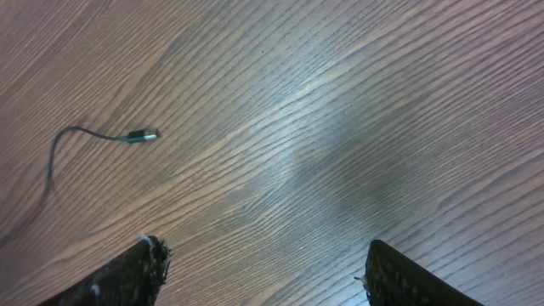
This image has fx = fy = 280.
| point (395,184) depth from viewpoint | 26.3 cm |
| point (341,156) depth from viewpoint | 27.1 cm |
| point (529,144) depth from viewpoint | 23.7 cm |
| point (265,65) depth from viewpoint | 27.9 cm |
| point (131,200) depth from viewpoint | 32.7 cm |
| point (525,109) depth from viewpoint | 23.5 cm |
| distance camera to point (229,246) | 30.5 cm |
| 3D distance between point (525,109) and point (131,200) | 40.7 cm |
